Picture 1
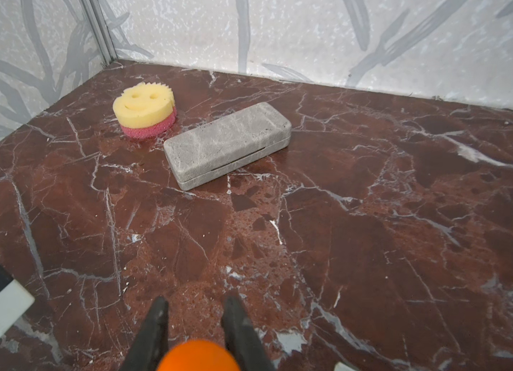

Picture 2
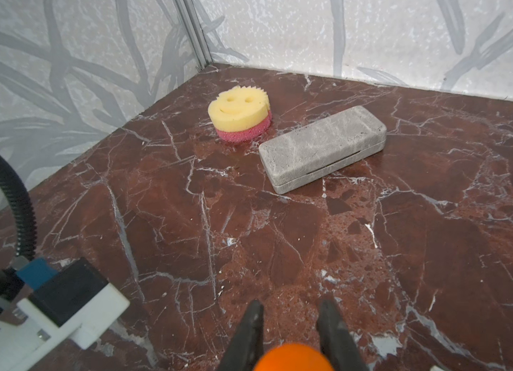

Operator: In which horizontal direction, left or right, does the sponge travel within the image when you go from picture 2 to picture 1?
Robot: left
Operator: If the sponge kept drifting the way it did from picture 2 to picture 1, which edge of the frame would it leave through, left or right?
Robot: left
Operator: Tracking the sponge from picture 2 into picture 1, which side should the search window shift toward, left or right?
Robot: left
